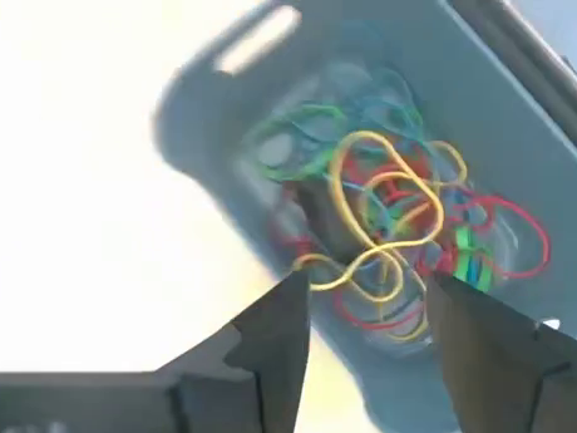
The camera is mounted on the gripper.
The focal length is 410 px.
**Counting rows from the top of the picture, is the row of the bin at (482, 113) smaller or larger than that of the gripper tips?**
smaller

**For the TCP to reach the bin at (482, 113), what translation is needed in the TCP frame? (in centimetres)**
right: 7.2 / up: 3.6 / forward: 12.1

